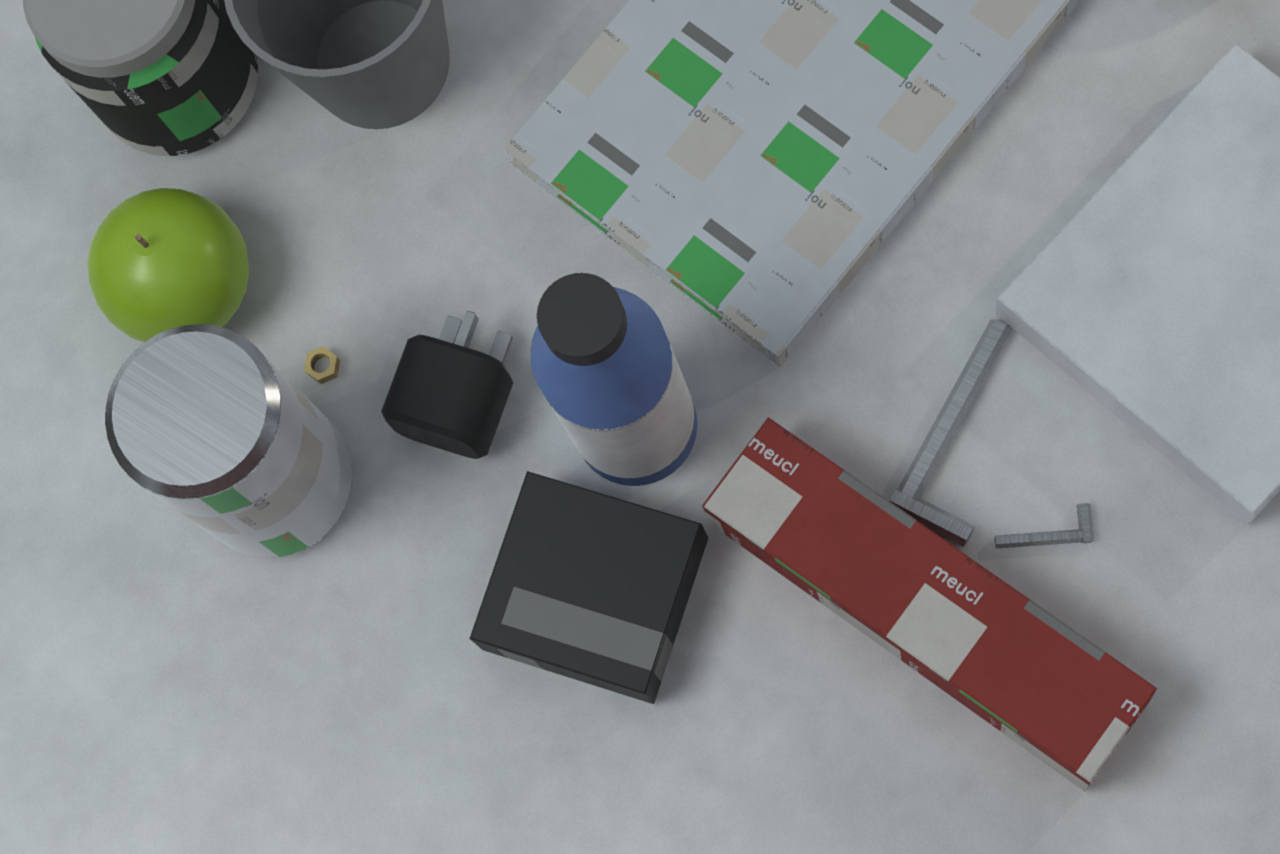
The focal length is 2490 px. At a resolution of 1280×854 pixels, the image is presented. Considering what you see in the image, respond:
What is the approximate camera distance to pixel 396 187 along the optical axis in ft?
3.45

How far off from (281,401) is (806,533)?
0.676ft

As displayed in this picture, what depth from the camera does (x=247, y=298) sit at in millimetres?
1047

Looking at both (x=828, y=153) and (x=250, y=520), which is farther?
(x=828, y=153)

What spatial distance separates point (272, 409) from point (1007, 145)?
32.6cm

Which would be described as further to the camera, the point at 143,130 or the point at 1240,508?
the point at 143,130

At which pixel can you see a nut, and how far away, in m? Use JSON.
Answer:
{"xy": [315, 357], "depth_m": 1.033}

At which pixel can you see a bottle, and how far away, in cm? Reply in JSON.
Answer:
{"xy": [612, 380], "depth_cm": 88.3}

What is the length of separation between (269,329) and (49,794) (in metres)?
0.21

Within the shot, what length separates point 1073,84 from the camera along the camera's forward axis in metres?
1.03

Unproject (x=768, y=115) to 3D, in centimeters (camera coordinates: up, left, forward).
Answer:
(12.7, -5.3, 102.1)

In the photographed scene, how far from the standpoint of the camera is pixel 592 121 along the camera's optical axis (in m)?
1.03

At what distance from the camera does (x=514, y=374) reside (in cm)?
102.5

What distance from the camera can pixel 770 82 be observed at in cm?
102.4

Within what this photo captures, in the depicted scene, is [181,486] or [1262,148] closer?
[181,486]

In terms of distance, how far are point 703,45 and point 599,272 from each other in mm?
103

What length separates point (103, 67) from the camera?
97.2 centimetres

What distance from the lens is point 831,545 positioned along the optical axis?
0.95 meters

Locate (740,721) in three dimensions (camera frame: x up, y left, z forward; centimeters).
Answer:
(-11.6, -3.9, 98.0)
